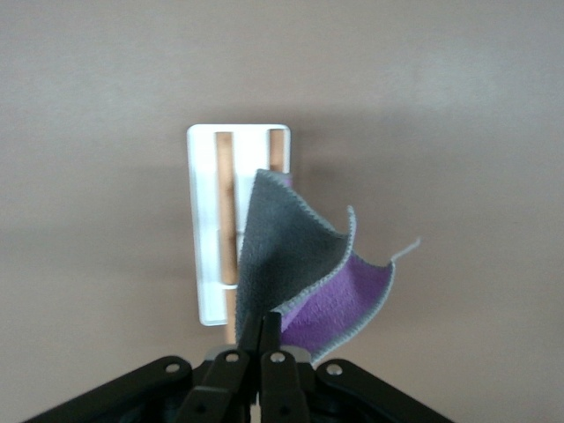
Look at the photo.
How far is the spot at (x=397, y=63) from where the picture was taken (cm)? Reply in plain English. Its depth is about 37.3 cm.
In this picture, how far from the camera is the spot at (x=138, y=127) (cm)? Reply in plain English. 34.8 cm, roughly.
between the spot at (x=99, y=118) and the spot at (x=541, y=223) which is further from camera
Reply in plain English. The spot at (x=541, y=223).
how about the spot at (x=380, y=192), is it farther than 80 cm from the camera no
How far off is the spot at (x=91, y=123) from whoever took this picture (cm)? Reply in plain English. Approximately 33.9 cm.
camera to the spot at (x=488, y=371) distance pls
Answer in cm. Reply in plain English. Its depth is about 53.5 cm.
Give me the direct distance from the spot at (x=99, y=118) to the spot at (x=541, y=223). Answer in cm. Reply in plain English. Somewhere around 56.7 cm.
